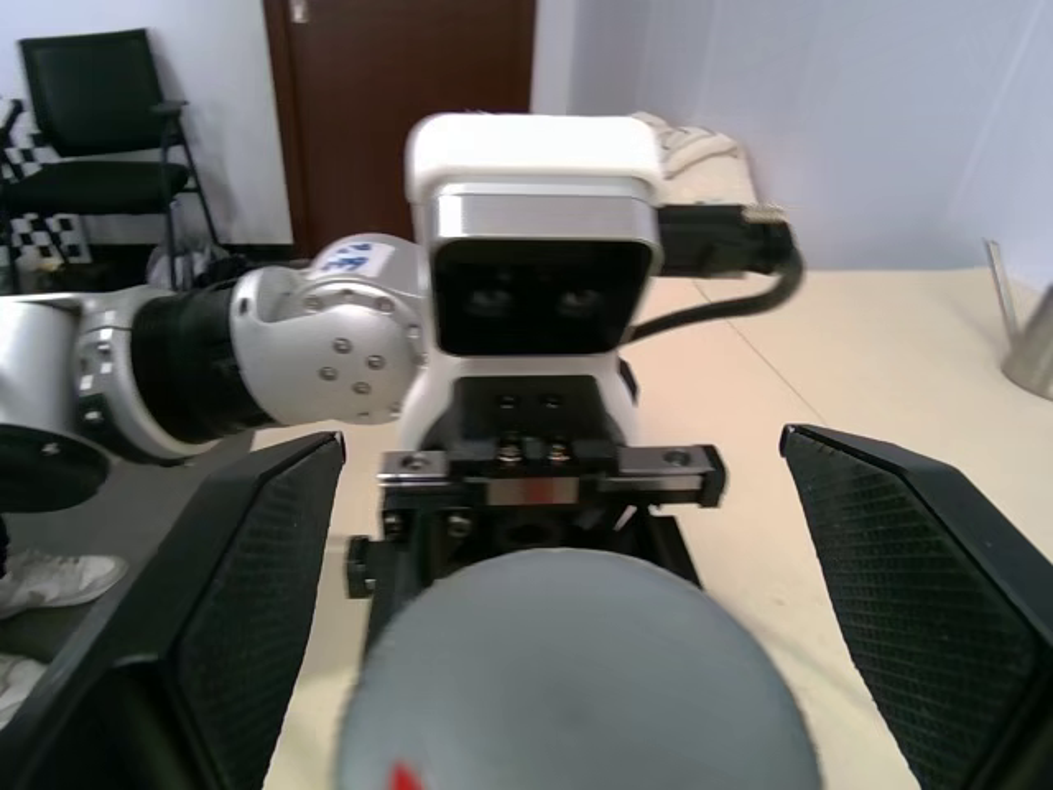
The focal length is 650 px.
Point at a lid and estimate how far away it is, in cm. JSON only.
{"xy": [576, 673], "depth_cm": 6.8}
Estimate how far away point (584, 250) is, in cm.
11.8
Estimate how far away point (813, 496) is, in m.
0.094
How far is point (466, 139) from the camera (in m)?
0.115
